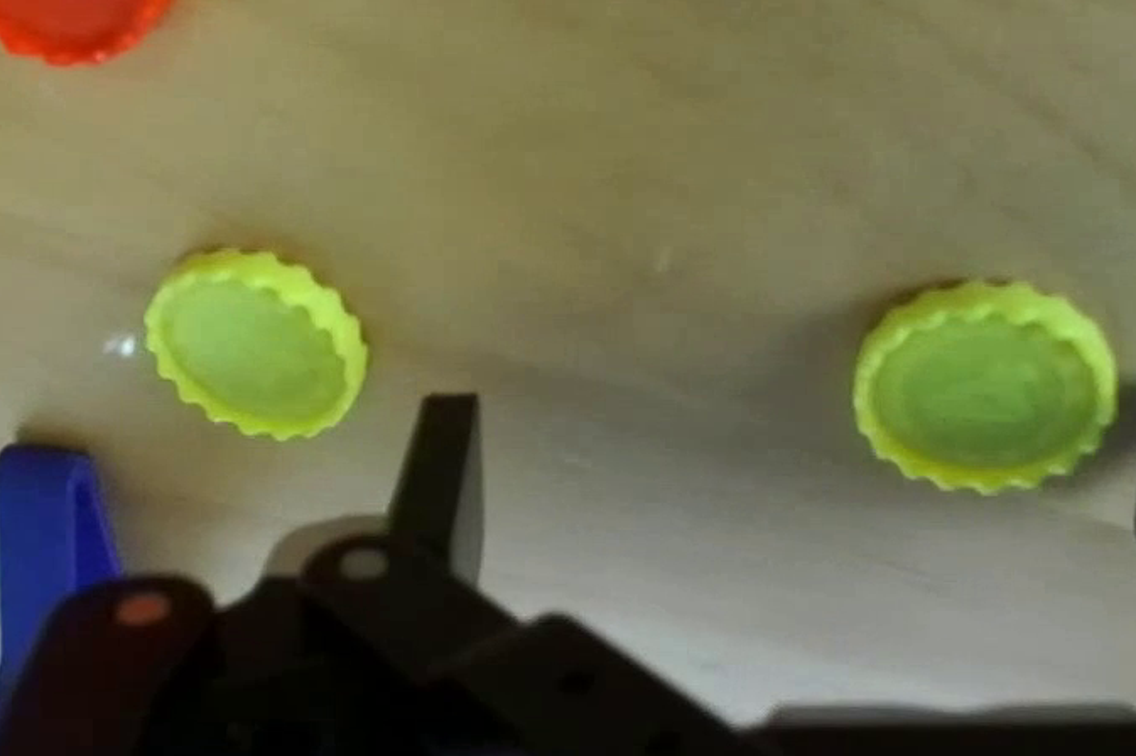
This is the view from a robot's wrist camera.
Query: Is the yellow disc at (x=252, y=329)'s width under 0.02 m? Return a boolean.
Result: False
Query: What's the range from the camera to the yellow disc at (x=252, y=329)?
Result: 176 mm or so.
